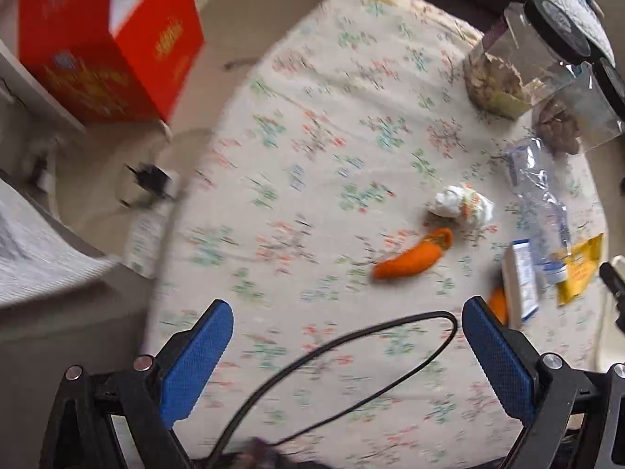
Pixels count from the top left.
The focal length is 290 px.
Q1. Is the white tissue small enough across to fit a 2 centimetres opening? Write 1 for yes and 0 for no.
A1. 0

Q2. Estimate the true distance between the white tissue at (x=460, y=203) and the yellow wrapper at (x=581, y=264). (in centimetres)
A2. 26.0 centimetres.

Q3. Out of the white tissue and the yellow wrapper at (x=581, y=264), which one is the farther away?
A3. The yellow wrapper.

